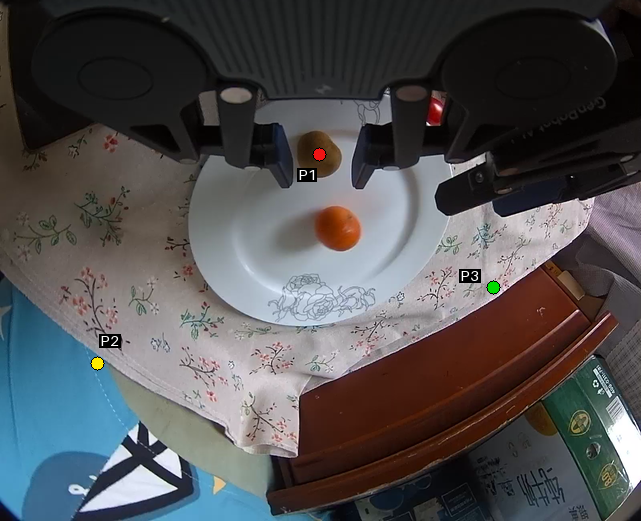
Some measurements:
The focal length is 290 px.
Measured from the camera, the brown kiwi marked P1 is 6.5 inches away.
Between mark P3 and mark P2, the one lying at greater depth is mark P3.
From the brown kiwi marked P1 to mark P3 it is 11.9 inches.
